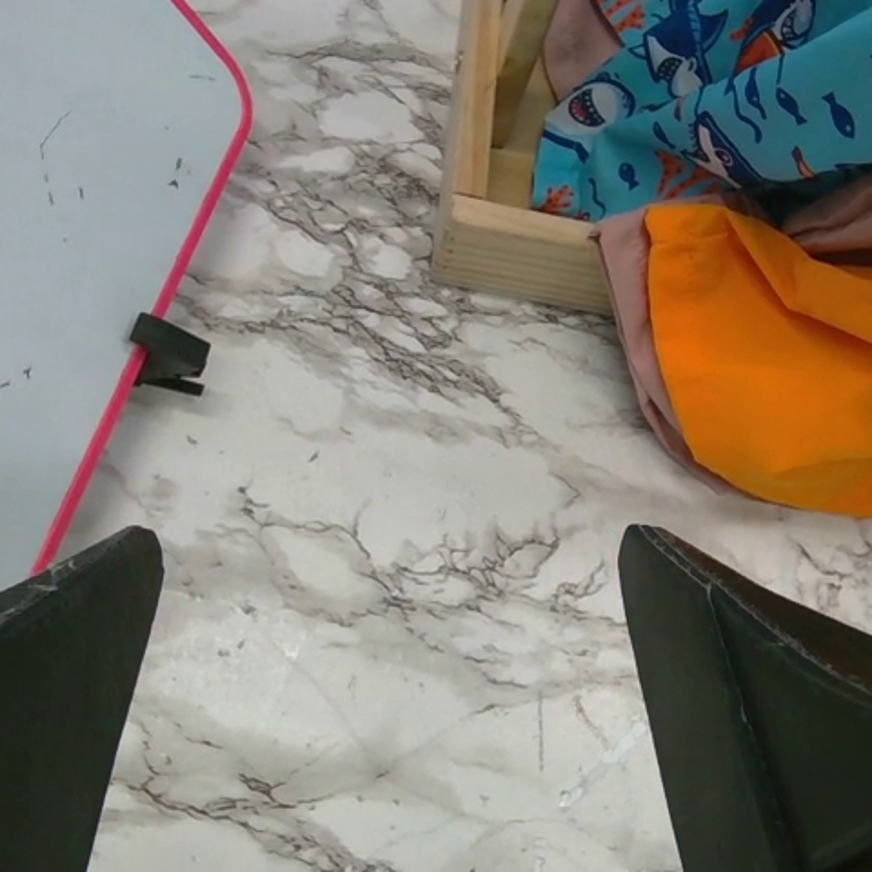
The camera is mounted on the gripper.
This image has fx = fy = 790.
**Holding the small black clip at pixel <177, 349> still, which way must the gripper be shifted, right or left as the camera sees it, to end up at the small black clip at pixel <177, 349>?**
left

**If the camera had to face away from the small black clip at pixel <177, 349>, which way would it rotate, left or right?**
right

